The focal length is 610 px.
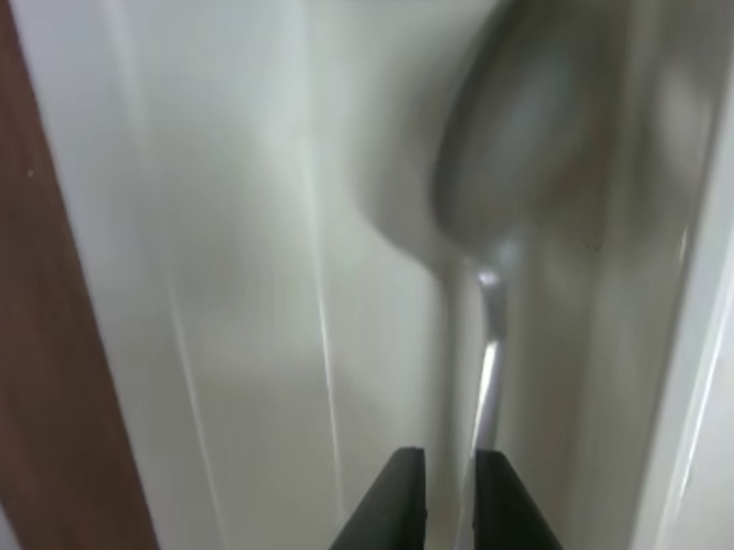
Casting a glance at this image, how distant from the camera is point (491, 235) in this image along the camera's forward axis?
0.467 feet

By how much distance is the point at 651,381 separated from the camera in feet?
0.47

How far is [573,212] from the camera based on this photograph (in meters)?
0.13

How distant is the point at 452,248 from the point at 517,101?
0.04 meters

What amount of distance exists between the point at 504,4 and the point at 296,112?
5.4cm

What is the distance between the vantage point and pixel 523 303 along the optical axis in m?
0.15

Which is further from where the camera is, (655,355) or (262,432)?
(262,432)

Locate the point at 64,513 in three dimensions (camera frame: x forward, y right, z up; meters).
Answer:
(0.278, -0.128, -0.102)

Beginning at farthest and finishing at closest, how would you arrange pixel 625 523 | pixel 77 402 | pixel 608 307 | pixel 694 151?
pixel 77 402, pixel 625 523, pixel 608 307, pixel 694 151

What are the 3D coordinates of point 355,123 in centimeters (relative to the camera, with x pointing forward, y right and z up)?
(14.2, -0.2, 3.6)

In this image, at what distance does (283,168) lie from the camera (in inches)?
5.91

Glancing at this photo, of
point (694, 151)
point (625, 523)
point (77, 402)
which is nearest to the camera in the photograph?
point (694, 151)

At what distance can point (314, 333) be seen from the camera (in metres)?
0.17

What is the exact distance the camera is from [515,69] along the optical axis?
4.85 inches

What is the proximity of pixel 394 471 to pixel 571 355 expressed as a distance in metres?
0.08

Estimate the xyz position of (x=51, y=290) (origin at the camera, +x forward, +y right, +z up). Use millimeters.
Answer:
(218, -106, -5)

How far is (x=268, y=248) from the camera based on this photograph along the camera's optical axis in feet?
0.52

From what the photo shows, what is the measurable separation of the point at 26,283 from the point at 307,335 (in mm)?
111

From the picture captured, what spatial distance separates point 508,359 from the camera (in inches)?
6.17

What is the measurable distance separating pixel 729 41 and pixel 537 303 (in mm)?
71

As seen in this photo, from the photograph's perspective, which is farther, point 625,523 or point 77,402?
point 77,402

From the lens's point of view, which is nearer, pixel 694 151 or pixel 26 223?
pixel 694 151

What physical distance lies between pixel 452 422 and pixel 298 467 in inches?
2.01
